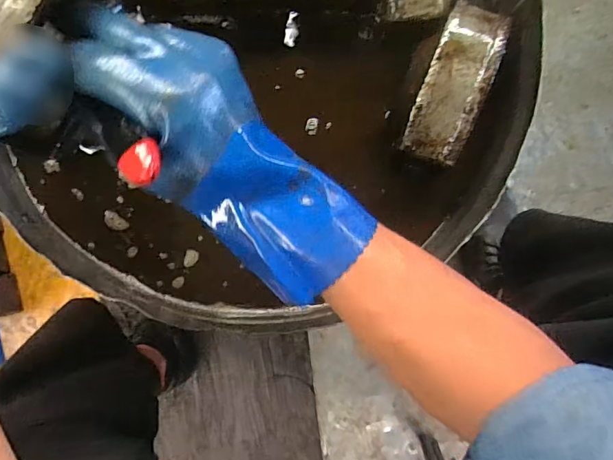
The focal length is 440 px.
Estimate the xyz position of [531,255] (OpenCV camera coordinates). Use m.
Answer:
(0.303, 0.033, 0.597)

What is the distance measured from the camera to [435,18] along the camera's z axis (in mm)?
438

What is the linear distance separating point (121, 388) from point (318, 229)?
29.5 cm

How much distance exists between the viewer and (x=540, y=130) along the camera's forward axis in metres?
0.821

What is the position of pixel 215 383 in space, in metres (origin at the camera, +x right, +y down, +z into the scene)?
(-0.171, 0.287, 0.816)

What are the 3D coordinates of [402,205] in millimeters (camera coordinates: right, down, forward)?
(109, -28, 503)

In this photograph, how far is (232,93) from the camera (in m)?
0.263

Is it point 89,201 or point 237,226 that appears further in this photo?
point 89,201

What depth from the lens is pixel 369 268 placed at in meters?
0.275

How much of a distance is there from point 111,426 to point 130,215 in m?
0.213

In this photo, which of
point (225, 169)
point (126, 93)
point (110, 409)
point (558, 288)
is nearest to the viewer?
point (126, 93)

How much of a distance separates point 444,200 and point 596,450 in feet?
1.005

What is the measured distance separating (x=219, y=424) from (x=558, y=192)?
31.05 inches

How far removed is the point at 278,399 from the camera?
81.5cm

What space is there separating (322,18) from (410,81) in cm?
13.0

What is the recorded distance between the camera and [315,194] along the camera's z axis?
0.276 metres

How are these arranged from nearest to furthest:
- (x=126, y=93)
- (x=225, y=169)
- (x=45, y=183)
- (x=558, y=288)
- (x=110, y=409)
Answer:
(x=126, y=93)
(x=225, y=169)
(x=110, y=409)
(x=45, y=183)
(x=558, y=288)

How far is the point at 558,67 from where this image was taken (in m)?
0.821

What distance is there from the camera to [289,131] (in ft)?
1.596

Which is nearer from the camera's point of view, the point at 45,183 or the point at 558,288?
the point at 45,183

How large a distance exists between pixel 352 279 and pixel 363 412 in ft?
2.056

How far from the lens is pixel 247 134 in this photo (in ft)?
0.862

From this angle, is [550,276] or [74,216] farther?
[550,276]
